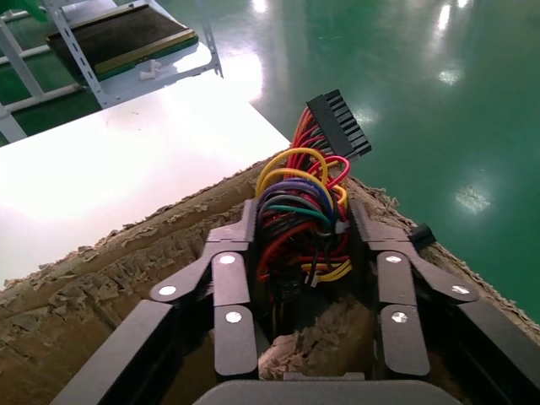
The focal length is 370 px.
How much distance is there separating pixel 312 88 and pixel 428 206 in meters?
1.013

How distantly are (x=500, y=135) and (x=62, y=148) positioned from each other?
166.0 cm

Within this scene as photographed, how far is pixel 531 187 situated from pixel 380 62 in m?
1.141

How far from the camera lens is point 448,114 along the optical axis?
1.726 m

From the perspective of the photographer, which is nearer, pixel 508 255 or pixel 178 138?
pixel 178 138

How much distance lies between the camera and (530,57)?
6.268ft

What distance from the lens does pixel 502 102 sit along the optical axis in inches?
67.55

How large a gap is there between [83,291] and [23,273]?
17.42 inches

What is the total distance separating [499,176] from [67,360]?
1.607 m

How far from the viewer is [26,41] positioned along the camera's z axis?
9.393 ft

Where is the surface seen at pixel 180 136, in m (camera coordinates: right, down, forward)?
(-0.175, -0.129, 0.725)

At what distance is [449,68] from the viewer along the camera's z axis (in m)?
1.971

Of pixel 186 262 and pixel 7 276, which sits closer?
pixel 186 262

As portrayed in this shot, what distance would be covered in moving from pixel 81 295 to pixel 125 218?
0.429 metres

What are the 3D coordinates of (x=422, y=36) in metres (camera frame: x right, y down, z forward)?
(0.940, -1.023, 2.245)

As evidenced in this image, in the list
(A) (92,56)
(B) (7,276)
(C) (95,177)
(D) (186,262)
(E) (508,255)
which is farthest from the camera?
(A) (92,56)

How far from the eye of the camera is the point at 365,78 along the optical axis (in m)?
2.049

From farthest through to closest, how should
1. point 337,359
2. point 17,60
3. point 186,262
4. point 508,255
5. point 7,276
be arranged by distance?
1. point 17,60
2. point 508,255
3. point 7,276
4. point 186,262
5. point 337,359

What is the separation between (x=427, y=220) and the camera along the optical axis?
4.456 feet

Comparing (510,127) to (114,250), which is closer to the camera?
(114,250)

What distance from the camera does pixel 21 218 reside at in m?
0.619

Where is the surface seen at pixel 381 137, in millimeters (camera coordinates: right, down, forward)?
(521, -304, 1704)

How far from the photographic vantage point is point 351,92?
1.984 m
